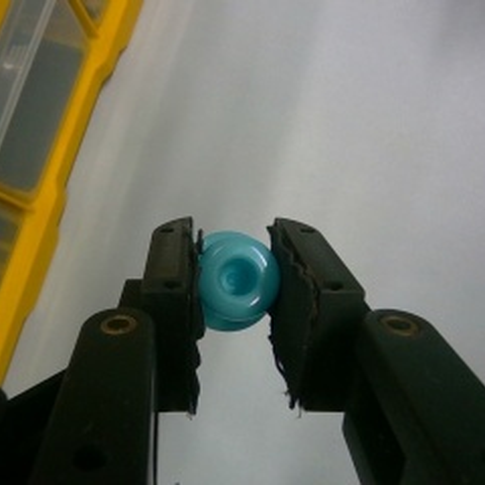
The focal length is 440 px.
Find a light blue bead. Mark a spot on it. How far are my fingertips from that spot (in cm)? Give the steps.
Where the fingertips would meet: pixel (229, 271), depth ≈ 11.4 cm
Light blue bead: pixel (241, 277), depth ≈ 9.8 cm
Ahead = object depth − fingertip depth = 9.8 − 11.4 = -1.6 cm
Right of the fingertips ≈ 0.1 cm
Down from the fingertips ≈ 0.0 cm
Distance = √(ahead² + right² + down²) = √((-1.6)² + 0.1² + 0.0²) = 1.6 cm
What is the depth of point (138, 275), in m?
0.281
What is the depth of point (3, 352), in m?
0.264
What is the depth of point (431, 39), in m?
0.282
